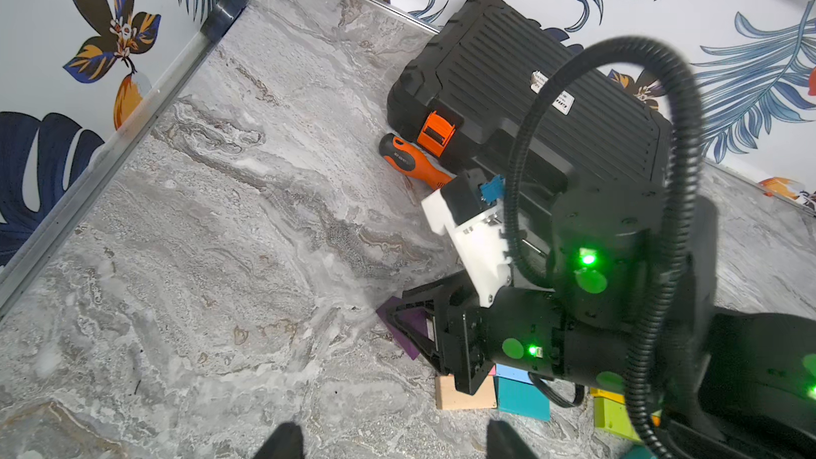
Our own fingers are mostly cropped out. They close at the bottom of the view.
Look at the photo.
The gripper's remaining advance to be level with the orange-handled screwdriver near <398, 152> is 35.4 centimetres.
